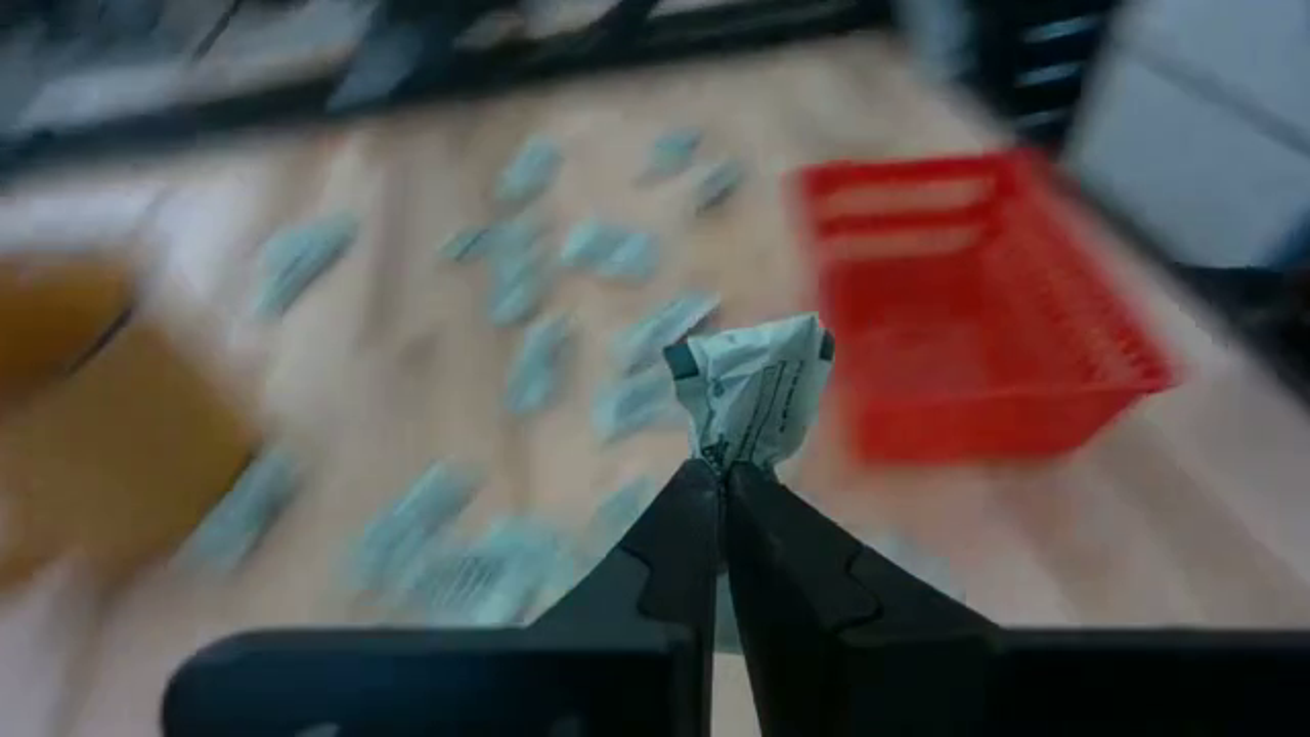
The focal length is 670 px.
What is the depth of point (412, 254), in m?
0.40
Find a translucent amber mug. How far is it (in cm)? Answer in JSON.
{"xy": [129, 443], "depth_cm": 24.1}
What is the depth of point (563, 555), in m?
0.25
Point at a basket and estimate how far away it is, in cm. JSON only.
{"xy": [997, 355], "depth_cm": 29.4}
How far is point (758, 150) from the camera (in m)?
0.44
